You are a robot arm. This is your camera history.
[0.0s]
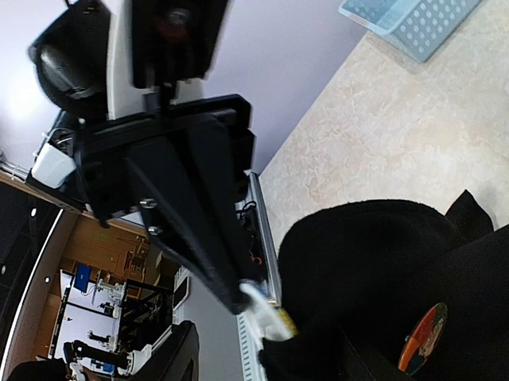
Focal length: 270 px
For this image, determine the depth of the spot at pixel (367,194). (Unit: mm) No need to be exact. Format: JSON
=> {"estimate_mm": 346}
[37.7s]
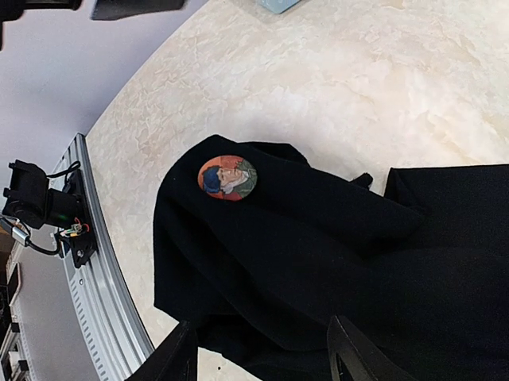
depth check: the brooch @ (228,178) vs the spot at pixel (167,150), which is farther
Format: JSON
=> {"estimate": "spot at pixel (167,150)"}
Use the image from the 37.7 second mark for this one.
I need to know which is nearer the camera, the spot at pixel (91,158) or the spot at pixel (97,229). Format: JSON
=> {"estimate": "spot at pixel (97,229)"}
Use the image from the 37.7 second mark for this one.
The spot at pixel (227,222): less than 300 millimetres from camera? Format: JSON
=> {"estimate": true}
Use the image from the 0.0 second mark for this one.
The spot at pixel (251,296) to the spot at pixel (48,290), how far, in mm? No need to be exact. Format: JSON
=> {"estimate_mm": 5473}
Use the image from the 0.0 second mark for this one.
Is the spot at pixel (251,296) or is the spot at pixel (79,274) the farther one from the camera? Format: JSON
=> {"estimate": "spot at pixel (79,274)"}
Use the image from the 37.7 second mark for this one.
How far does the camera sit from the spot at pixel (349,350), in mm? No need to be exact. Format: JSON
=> {"estimate_mm": 66}
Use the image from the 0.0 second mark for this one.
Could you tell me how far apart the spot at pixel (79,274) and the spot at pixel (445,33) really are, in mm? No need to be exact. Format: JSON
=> {"estimate_mm": 3765}
